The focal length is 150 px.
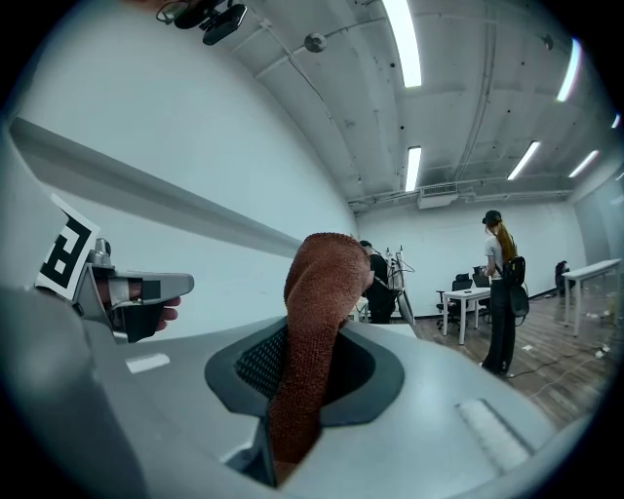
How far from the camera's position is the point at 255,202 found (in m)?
0.99

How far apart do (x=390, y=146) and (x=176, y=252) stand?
3064 millimetres

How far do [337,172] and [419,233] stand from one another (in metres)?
2.60

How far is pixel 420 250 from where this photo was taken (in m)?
3.23

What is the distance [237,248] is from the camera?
3.255 feet

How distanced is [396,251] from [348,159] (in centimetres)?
255.7

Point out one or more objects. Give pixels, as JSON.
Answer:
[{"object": "cloth", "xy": [317, 291]}]

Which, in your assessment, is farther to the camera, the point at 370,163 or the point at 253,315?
the point at 370,163

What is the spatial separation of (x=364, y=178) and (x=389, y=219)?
57.05 inches

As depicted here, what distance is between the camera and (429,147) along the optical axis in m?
2.04

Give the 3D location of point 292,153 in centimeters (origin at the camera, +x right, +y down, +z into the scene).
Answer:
(-22.7, -107.2, 153.5)

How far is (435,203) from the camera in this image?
9.718ft

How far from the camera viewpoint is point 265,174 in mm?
1112

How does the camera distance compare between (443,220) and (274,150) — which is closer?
(274,150)

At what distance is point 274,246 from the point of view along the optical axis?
1.33 m

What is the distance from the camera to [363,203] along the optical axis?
11.980 feet

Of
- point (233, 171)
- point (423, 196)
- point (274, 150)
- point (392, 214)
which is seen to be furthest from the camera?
point (392, 214)

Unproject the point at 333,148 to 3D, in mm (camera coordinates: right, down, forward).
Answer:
(366, -1610, 2162)
